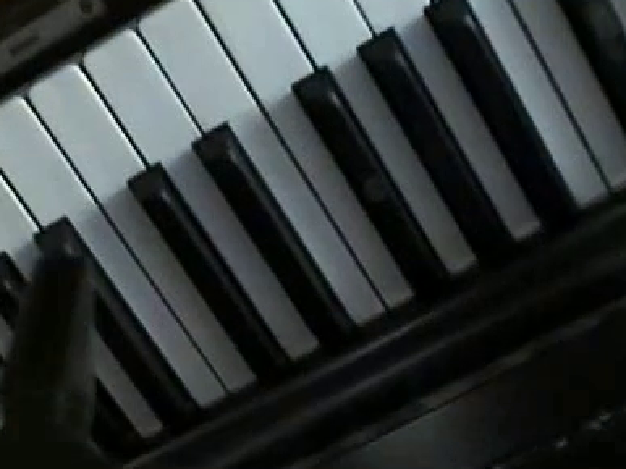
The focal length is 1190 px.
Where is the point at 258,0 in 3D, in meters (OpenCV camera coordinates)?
(-0.020, -0.081, 0.409)

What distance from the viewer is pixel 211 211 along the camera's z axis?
43.8cm

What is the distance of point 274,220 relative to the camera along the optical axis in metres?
0.437

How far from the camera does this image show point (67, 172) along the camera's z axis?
0.427 m

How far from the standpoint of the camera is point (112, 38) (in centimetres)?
41.1

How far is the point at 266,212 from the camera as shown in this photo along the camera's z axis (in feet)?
1.429

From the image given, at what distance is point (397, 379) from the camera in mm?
445

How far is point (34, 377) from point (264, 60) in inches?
11.96

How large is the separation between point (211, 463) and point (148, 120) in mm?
134

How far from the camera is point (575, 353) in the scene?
17.19 inches

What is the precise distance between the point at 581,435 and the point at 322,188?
125 millimetres

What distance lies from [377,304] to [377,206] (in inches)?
1.67

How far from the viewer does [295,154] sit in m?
0.433

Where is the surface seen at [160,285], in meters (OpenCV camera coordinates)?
(-0.058, 0.019, 0.448)

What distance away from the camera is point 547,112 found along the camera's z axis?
43.4 cm

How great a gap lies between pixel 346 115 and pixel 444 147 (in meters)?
0.037

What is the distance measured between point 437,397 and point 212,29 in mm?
156

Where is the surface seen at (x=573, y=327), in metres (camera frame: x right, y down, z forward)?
(0.092, 0.033, 0.440)
